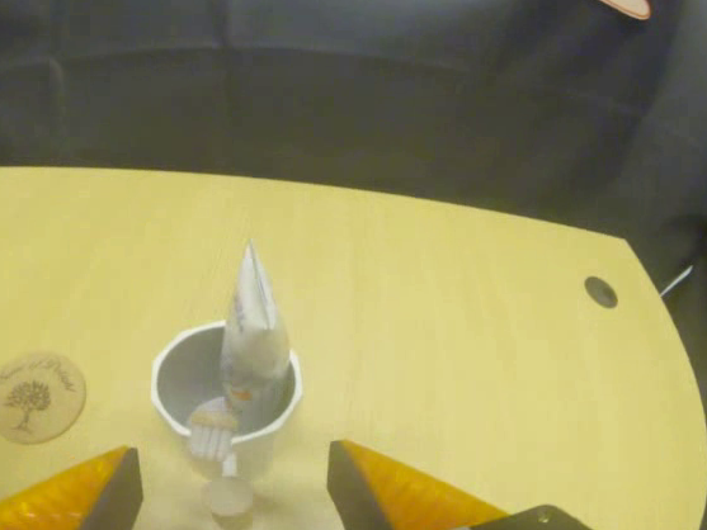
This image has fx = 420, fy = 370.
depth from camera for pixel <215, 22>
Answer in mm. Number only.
440
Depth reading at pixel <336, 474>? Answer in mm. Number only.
138
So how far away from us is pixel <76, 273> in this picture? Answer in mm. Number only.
331
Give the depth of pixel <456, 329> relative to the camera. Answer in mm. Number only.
362
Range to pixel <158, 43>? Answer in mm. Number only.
455
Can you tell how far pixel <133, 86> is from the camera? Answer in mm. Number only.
497
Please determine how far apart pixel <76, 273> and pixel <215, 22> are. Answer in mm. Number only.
415
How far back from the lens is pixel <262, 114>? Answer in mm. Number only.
527
